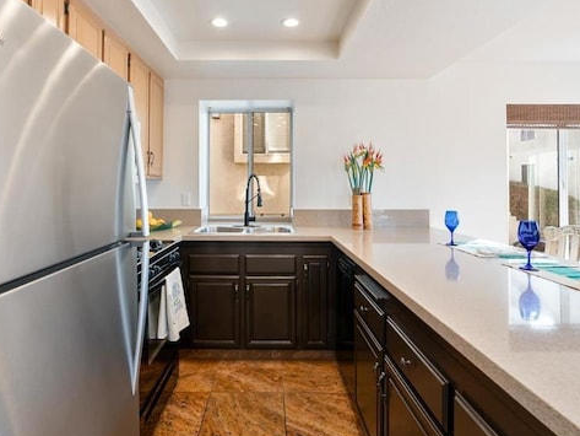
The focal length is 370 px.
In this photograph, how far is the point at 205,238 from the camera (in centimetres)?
265

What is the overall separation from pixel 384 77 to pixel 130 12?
7.04 ft

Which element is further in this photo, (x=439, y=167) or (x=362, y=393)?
(x=439, y=167)

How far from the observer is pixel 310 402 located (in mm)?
2236

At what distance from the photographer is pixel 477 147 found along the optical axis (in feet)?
11.1

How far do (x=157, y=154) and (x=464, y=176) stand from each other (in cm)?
267

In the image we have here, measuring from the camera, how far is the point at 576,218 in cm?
368

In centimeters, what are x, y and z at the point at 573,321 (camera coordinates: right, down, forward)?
(65, 23, 93)

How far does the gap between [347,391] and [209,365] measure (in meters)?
0.97

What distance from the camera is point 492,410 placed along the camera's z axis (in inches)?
30.7

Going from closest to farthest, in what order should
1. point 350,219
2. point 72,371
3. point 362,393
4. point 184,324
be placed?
1. point 72,371
2. point 362,393
3. point 184,324
4. point 350,219

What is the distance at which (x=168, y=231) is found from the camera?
2788 millimetres

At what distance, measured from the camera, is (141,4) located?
6.48 feet

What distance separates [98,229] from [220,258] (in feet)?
5.26

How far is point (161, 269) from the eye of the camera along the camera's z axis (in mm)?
2019

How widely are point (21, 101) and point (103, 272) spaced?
57 cm

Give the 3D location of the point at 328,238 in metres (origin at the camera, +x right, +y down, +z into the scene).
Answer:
(0.26, 0.14, 2.69)

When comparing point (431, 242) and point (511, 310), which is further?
point (431, 242)

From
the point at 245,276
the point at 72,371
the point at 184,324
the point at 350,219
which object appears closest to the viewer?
the point at 72,371

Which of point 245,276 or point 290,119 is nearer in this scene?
point 245,276

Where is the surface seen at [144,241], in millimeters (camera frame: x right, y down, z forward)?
(-533, 84, 1310)

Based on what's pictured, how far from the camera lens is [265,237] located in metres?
2.67

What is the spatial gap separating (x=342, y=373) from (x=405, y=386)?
1.30 m
